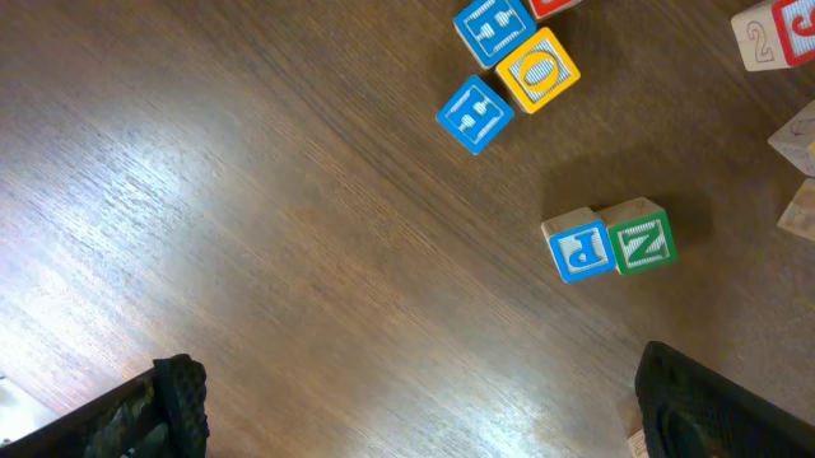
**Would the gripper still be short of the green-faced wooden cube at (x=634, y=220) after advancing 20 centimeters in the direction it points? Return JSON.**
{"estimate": false}

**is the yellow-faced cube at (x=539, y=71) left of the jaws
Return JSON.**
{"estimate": false}

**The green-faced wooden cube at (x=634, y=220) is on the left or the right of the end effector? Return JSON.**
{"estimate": "right"}

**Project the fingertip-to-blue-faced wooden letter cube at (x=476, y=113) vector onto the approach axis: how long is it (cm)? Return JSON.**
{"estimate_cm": 14.9}

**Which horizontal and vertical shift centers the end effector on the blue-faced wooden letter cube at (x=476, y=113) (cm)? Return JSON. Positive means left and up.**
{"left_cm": -3.6, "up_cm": 3.2}

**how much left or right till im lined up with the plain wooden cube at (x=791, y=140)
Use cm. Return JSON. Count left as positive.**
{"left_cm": -19.3}

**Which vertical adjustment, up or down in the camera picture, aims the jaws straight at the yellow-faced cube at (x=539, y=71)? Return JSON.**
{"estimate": "up"}

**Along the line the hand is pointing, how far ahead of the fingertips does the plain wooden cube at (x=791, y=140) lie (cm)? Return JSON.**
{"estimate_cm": 13.5}

